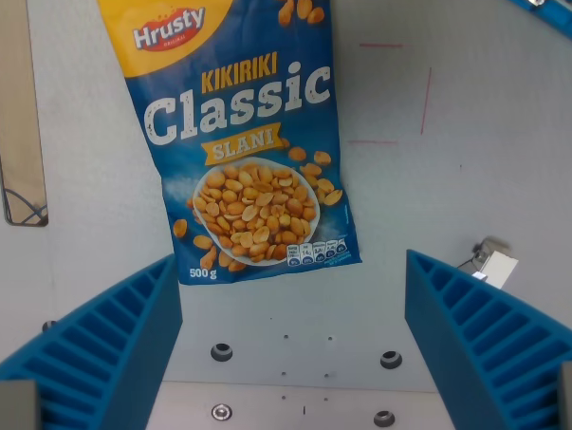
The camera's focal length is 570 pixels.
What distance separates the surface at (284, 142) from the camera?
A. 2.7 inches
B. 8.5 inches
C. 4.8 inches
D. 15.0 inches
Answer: D
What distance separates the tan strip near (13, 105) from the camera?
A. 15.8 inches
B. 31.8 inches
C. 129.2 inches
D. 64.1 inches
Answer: A
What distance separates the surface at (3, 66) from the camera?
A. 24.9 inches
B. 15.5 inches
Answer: B
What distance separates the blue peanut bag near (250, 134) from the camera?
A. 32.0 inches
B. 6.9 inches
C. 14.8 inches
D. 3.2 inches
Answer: C
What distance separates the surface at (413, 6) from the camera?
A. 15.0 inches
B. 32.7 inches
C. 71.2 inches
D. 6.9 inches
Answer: A
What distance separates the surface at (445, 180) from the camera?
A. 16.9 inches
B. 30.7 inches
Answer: A
